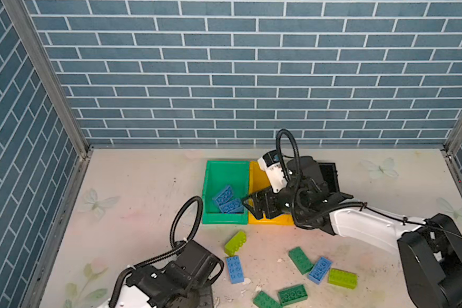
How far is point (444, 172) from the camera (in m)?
1.183
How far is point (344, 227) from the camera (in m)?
0.695
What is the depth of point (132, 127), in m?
1.214
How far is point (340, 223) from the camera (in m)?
0.711
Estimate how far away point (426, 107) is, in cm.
115.9
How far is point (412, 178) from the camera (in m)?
1.177
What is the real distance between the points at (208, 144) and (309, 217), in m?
0.615
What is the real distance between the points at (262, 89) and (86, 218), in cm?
61.0
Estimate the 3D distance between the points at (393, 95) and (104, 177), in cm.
88.7
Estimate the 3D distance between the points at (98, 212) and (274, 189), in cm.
52.3
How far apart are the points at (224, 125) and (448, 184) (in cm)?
70.3
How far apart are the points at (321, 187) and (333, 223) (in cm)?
9.2
